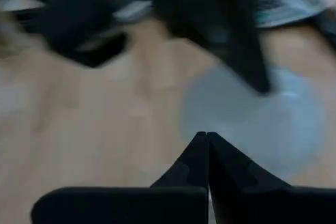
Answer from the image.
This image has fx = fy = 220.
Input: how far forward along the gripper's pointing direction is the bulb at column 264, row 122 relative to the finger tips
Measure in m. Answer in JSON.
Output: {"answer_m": 0.200}
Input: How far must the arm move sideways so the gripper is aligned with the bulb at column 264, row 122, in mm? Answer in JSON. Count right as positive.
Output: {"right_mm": 106}
